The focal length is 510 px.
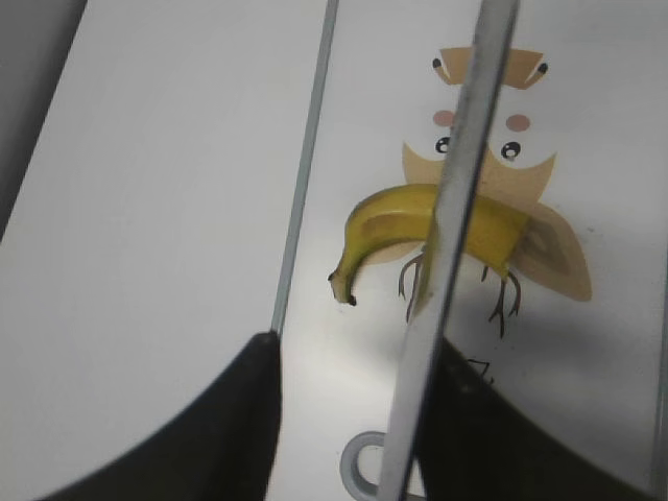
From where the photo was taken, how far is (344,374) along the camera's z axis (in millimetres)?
312

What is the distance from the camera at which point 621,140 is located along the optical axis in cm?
29.6

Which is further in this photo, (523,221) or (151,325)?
(151,325)

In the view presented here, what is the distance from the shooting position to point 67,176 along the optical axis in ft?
1.258

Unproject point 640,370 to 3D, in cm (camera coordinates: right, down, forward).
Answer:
(16.2, 7.1, 27.7)

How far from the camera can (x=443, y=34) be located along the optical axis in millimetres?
328

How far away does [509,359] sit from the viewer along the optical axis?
292 millimetres

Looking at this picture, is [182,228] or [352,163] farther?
[182,228]

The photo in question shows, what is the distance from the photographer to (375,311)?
0.312 meters

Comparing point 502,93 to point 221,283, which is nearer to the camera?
point 502,93

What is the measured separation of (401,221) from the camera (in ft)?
0.927

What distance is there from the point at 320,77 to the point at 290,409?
0.215 metres

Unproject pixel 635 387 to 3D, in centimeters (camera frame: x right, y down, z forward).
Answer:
(15.9, 8.1, 27.6)

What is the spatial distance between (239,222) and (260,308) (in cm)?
5.9

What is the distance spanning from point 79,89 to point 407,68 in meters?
0.248

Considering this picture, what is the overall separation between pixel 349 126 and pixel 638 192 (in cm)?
17.3

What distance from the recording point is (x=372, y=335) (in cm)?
31.1

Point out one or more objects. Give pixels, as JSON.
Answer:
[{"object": "blade", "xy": [459, 189]}]
